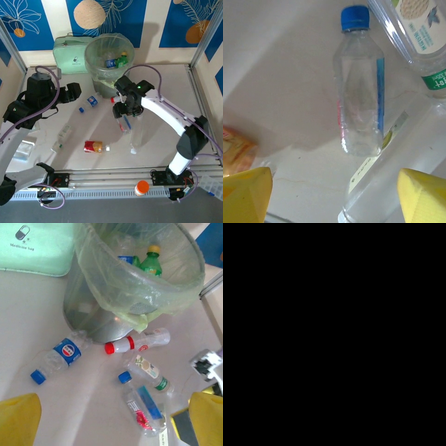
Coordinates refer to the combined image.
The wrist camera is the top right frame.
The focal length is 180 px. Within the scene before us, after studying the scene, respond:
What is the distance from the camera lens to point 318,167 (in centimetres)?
27.6

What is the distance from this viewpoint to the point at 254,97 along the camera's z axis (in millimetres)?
262

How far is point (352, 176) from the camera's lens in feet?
0.90

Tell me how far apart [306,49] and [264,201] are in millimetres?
194

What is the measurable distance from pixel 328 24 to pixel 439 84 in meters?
0.15

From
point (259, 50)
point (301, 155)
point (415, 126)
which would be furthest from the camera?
point (301, 155)

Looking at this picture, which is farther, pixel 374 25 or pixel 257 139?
pixel 257 139

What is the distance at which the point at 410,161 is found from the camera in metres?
0.20

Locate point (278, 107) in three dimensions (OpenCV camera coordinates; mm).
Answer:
(-80, -5, 261)

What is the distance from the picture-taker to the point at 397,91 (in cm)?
23.4

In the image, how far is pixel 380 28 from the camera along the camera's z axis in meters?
0.22

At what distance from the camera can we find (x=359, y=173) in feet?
0.79

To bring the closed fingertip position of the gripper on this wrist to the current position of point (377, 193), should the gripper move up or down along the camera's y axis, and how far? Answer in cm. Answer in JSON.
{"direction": "down", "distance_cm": 6.2}

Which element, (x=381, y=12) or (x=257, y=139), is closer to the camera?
(x=381, y=12)

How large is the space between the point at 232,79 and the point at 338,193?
23.2 centimetres

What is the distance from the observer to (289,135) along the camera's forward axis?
269 mm

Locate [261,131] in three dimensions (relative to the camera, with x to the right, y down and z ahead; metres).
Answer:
(-0.110, 0.030, 0.273)

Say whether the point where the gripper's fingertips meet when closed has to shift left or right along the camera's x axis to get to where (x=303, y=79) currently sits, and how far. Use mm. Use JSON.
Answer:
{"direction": "left", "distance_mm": 42}

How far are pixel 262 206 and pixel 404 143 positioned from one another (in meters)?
0.16

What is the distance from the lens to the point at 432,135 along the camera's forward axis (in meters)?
0.19

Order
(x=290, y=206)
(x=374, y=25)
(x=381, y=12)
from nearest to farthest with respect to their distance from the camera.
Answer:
(x=381, y=12), (x=374, y=25), (x=290, y=206)

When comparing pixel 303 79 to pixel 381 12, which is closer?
pixel 381 12

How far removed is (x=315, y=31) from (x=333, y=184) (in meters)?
0.22

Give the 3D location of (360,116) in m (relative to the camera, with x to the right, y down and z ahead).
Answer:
(0.029, 0.005, 0.201)

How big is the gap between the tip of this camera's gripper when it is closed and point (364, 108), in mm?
116

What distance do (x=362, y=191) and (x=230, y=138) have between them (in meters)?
0.19

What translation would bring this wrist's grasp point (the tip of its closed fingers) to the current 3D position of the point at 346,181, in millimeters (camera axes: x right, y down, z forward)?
(18, 72, 181)
